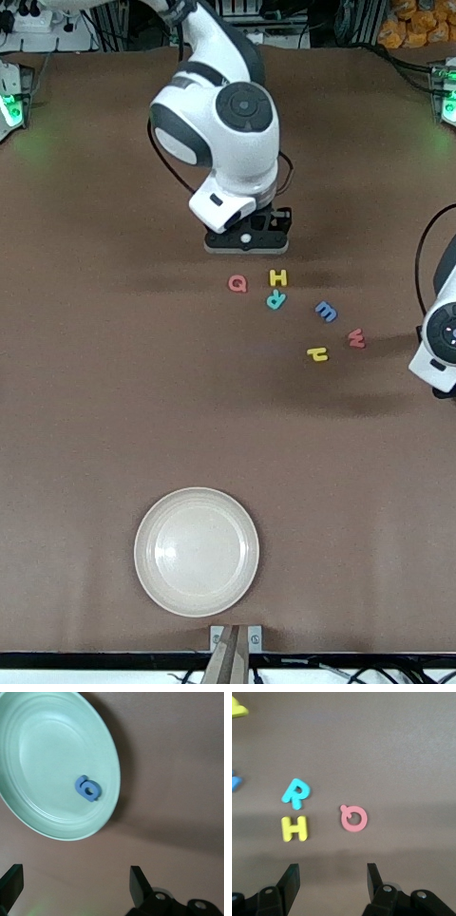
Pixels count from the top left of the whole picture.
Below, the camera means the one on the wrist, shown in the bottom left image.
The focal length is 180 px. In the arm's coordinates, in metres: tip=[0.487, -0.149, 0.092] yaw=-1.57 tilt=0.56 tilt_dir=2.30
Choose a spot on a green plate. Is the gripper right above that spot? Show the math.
Green plate: pixel (42, 752)
Going straight down, the gripper lands at: (111, 822)
Error right in the image ≈ -0.098 m
Error up in the image ≈ 0.087 m
Image right, in the arm's axes = (cos(yaw), sin(yaw)) = (cos(-1.57), sin(-1.57)) = (0.001, -1.000)
Image up, in the arm's axes = (-sin(yaw), cos(yaw)) = (1.000, 0.001)
Move = error right * image right + error up * image up = -0.098 * (0.001, -1.000) + 0.087 * (1.000, 0.001) = (0.087, 0.098) m
Goal = tip + move = (0.487, -0.149) + (0.087, 0.098) = (0.574, -0.051) m
Distance to move = sqrt(0.087^2 + 0.098^2) = 0.131 m
Lined up (within 0.02 m)? 0.131 >= 0.02, so no
